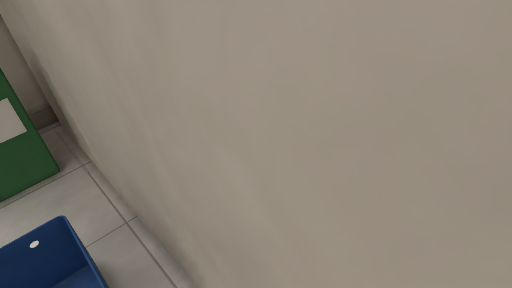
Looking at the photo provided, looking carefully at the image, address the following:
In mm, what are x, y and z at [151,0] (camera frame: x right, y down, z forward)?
(-126, -173, 490)

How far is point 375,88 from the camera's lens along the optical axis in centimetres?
26.7

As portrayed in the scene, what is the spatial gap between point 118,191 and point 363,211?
1649 mm

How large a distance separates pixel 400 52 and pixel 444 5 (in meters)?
0.04

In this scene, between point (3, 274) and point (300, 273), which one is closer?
point (300, 273)

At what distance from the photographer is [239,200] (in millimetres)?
586

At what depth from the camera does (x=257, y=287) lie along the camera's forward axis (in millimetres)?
738

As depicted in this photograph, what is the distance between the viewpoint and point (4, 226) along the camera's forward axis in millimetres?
1819

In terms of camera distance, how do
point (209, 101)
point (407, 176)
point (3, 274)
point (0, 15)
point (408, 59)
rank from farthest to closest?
1. point (0, 15)
2. point (3, 274)
3. point (209, 101)
4. point (407, 176)
5. point (408, 59)

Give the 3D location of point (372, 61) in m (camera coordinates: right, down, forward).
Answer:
(0.074, -0.052, 0.257)

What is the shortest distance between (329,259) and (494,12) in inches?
12.63

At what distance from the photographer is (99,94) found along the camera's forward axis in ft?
3.46

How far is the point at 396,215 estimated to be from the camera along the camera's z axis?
31.4 cm

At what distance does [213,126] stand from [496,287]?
1.169 feet

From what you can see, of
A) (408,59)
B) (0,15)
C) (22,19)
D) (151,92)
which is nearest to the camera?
(408,59)

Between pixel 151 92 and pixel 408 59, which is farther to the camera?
pixel 151 92

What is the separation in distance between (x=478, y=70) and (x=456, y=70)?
12mm

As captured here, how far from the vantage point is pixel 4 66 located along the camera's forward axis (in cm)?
234.8

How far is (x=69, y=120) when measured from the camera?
2047 millimetres

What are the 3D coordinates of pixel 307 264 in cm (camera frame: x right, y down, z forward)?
(6.3, 14.8, 50.1)

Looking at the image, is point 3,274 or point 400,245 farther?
point 3,274

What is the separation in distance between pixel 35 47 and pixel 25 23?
14.0 cm

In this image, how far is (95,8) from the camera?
0.70 m
